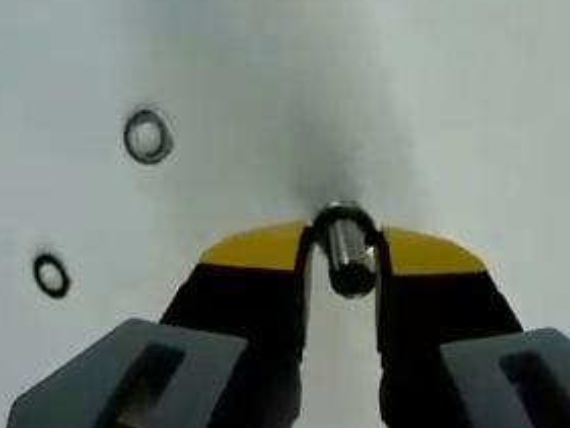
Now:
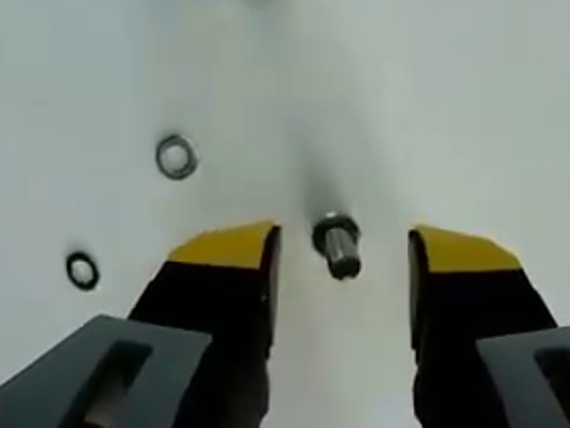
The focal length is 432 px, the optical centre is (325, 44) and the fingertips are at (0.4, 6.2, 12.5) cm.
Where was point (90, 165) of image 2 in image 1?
[53, 152]
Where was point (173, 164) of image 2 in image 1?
[144, 146]
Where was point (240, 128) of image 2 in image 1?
[220, 99]
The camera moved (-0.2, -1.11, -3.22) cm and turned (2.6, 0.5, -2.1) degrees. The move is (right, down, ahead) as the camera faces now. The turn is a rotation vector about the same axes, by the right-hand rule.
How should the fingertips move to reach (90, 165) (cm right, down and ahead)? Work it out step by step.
In image 1: (53, 152)
Lens distortion: too large to triangulate
Depth ≈ 16.8 cm
Right of the camera ≈ -10.6 cm
Down from the camera ≈ 5.5 cm
From the fingertips = (right, down, depth) - fingertips = (-10.6, 5.5, 16.8) - (0.4, 6.2, 12.5) = (-11.0, -0.7, 4.3) cm
Between the fingers? no
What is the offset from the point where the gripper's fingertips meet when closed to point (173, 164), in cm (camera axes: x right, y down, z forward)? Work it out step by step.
In image 1: (144, 146)
Lens distortion: significant, but it mostly cancels in the depth
With the camera's turn undone = (144, 146) rotated by (-2.6, -0.5, 2.1) degrees = (133, 160)
Shift in x = 133 - 173 = -40 px
Pixels from centre = 133 - 325 = -192 px
Depth = (focal length × move right - pixels from centre × move ahead) / shift = (432 × (-0.2) - (-192) × (-3.22)) / (-40) = (-86.4 - 618.24) / (-40) = -704.64 / (-40) = 17.6 cm
Right of the camera ≈ -6.7 cm
Down from the camera ≈ 5.3 cm
From the fingertips = (right, down, depth) - fingertips = (-6.7, 5.3, 17.6) - (0.4, 6.2, 12.5) = (-7.1, -0.9, 5.1) cm
Between the fingers? no
